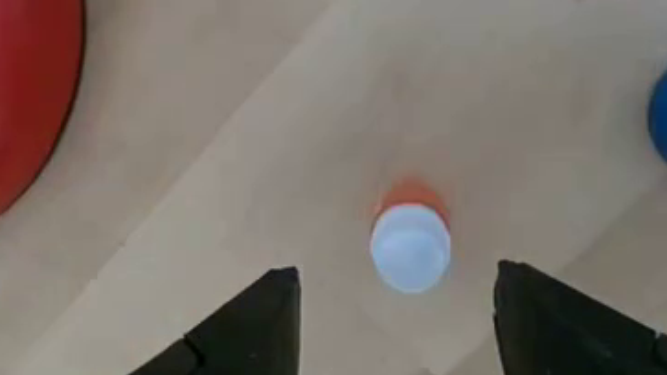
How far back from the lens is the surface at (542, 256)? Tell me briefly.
The distance between the lens and the surface at (542, 256) is 0.155 m.
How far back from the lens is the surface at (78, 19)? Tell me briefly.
The distance between the lens and the surface at (78, 19) is 0.156 m.
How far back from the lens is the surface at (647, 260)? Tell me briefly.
The distance between the lens and the surface at (647, 260) is 0.151 m.
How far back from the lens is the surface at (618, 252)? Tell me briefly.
The distance between the lens and the surface at (618, 252) is 0.152 m.
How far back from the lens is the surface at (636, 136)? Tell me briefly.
The distance between the lens and the surface at (636, 136) is 0.148 m.
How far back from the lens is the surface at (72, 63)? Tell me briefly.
The distance between the lens and the surface at (72, 63) is 0.157 m.
